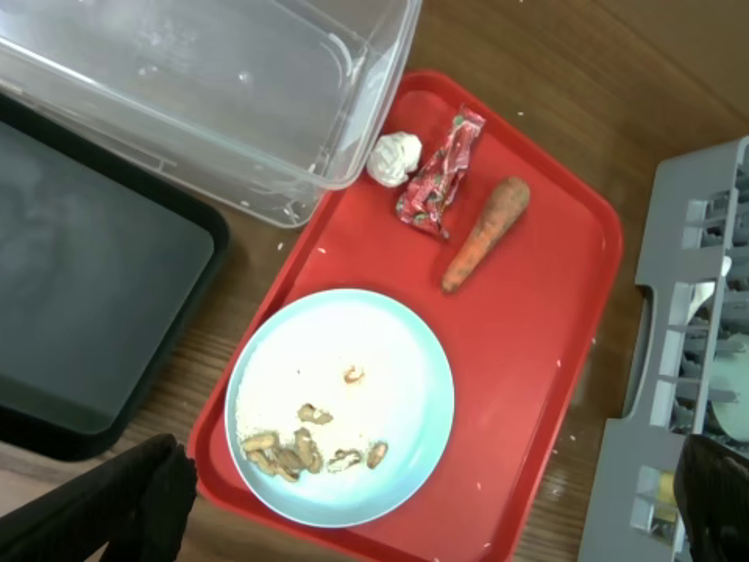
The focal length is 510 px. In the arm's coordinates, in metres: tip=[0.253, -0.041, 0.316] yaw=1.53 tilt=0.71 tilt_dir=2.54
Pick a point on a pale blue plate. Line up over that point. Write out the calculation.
Pale blue plate: pixel (331, 500)
Going straight down, the gripper lands at: (259, 374)
Offset right in the picture ≈ 0.059 m
Offset up in the picture ≈ -0.098 m
Picture right, in the arm's axes = (cos(yaw), sin(yaw)) = (cos(1.53), sin(1.53)) = (0.041, 0.999)
Picture up, in the arm's axes = (-sin(yaw), cos(yaw)) = (-0.999, 0.041)
Move = offset right × picture right + offset up × picture up = 0.059 × (0.041, 0.999) + (-0.098) × (-0.999, 0.041) = (0.100, 0.055) m
Target = tip + move = (0.253, -0.041) + (0.100, 0.055) = (0.353, 0.014) m
Distance to move = √(0.100² + 0.055²) = 0.114 m
Lined up before the move (within 0.02 m)? 0.114 ≥ 0.02, so no
